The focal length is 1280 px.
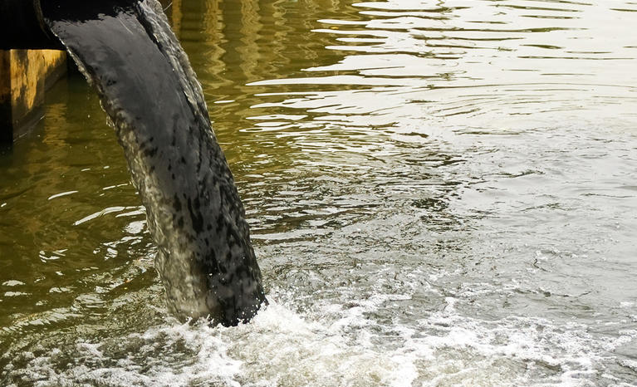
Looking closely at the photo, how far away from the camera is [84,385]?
17.0 feet

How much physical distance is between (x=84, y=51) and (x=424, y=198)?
265 centimetres

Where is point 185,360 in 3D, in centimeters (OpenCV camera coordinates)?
(-56, 71, 541)

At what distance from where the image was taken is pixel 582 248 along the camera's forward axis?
267 inches

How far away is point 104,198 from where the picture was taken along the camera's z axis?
733 centimetres

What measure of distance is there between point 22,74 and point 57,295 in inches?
104

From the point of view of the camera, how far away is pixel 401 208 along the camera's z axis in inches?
287

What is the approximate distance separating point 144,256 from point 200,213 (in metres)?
0.87

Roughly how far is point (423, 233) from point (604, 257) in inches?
36.8

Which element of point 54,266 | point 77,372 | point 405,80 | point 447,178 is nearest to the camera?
point 77,372

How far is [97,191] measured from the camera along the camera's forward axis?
7435 millimetres

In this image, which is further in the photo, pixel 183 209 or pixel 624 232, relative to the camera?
pixel 624 232

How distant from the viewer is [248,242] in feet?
19.7

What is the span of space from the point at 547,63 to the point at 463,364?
17.3 ft

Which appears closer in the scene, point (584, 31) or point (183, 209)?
point (183, 209)

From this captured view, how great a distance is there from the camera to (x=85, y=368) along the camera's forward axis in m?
5.33

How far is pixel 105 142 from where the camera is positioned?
8305 millimetres

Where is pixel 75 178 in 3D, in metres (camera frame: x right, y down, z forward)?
(-1.46, -0.09, 7.63)

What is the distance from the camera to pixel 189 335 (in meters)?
5.63

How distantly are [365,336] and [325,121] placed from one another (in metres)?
3.38

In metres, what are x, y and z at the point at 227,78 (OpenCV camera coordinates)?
(-0.70, -0.89, 9.89)

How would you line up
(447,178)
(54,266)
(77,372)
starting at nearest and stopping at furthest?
1. (77,372)
2. (54,266)
3. (447,178)

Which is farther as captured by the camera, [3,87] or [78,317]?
[3,87]
